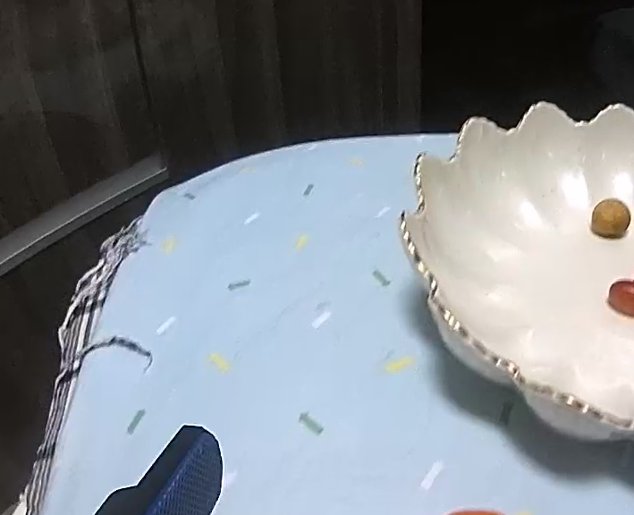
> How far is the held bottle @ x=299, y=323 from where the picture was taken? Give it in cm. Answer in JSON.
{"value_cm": null}
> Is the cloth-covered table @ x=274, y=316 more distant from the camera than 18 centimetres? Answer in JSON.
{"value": true}
